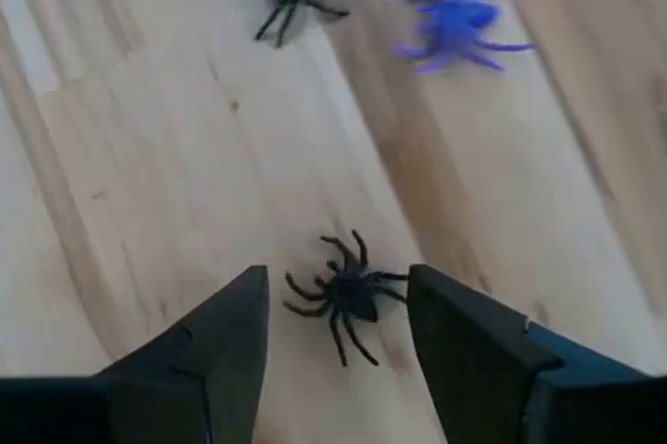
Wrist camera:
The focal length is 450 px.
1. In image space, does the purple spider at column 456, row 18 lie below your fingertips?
No.
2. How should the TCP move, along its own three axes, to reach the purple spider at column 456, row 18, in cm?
Right by 2.8cm, up by 6.1cm, forward by 2.5cm.
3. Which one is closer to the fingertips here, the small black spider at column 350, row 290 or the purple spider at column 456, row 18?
The small black spider.
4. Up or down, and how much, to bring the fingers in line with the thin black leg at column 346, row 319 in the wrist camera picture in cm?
Down by 1.5cm.
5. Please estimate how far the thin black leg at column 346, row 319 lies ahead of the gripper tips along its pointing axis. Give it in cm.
0.6cm.
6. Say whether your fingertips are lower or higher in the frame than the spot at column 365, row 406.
Higher.
